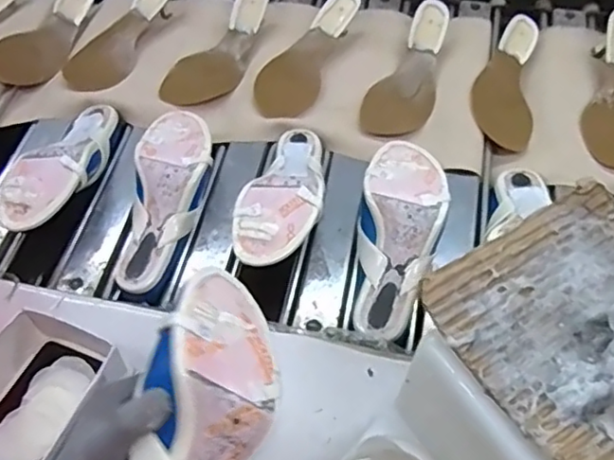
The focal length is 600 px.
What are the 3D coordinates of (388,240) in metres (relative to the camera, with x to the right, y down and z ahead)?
(0.084, 0.012, 0.635)

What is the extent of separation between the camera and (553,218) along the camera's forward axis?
1.474 feet

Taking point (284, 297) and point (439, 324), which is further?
point (284, 297)

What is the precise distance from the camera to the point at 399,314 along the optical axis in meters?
0.61

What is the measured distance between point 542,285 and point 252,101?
512mm

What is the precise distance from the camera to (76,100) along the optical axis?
0.82m

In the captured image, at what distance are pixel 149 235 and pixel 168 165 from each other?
0.08m

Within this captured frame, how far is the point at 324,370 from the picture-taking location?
0.56m

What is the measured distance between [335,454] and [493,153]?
452 mm

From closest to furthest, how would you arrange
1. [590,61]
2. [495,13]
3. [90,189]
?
[90,189] → [590,61] → [495,13]

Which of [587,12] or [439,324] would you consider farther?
[587,12]

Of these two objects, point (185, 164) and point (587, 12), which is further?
point (587, 12)

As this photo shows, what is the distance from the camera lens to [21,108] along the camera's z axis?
2.730 feet

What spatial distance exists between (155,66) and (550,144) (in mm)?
535

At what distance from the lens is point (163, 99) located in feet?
2.70

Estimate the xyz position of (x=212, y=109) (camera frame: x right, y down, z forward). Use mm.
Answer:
(-129, -162, 822)

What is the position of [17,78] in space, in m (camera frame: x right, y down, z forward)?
(-0.419, -0.220, 0.862)

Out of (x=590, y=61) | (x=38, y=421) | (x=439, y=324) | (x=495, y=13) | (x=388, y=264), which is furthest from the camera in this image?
(x=495, y=13)

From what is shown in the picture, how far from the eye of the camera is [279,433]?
0.52 metres

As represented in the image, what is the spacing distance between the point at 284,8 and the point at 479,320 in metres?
0.69

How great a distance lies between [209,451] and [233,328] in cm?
8.5

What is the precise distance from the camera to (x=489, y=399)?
0.38m

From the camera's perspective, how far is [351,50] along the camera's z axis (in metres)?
0.88
